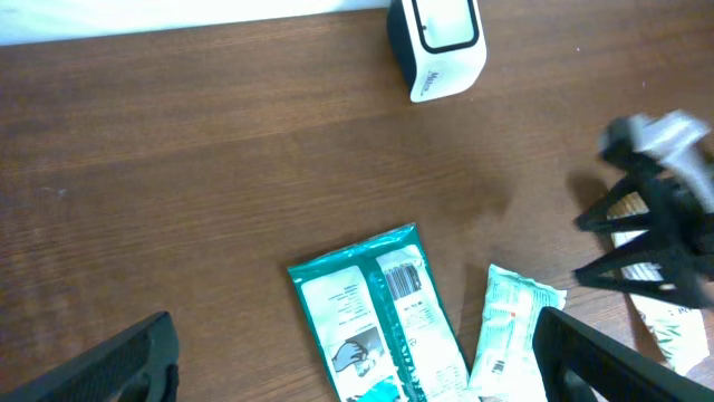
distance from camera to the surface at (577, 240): 43.6 cm
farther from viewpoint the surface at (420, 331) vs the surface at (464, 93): the surface at (464, 93)
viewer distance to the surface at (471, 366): 37.2 cm
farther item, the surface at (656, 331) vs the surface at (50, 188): the surface at (656, 331)
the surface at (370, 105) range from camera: 43.3 cm
